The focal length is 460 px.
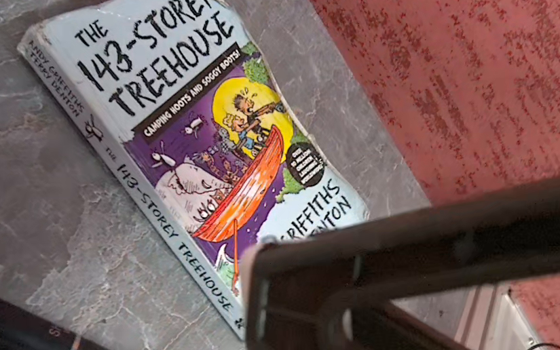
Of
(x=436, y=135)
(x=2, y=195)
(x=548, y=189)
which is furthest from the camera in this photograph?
(x=436, y=135)

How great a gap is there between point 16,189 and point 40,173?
15 mm

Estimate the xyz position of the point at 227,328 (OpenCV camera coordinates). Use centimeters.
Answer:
(-3.2, 8.9, 27.5)

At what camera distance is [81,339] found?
20.4cm

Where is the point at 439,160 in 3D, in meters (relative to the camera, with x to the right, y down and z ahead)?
(0.206, -0.015, 0.581)

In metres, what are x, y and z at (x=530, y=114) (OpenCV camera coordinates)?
(0.285, -0.063, 0.510)

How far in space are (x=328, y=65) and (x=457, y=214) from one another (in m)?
0.458

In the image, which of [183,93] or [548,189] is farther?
[183,93]

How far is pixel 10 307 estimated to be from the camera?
19.6 centimetres

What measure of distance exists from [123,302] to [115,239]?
3.4 cm

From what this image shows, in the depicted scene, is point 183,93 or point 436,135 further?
point 436,135

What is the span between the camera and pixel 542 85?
496 millimetres

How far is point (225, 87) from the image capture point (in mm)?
321

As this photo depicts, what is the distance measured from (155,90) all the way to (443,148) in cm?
40.0

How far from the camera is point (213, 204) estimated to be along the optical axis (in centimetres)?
28.1

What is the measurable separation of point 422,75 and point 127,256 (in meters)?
0.425

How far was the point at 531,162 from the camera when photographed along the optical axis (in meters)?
0.525

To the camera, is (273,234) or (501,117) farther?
(501,117)

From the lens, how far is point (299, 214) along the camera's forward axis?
317 mm

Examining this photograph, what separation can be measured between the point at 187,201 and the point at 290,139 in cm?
9.7

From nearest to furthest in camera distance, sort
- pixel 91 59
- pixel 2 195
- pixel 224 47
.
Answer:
pixel 2 195 < pixel 91 59 < pixel 224 47

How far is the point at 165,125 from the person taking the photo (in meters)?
0.284
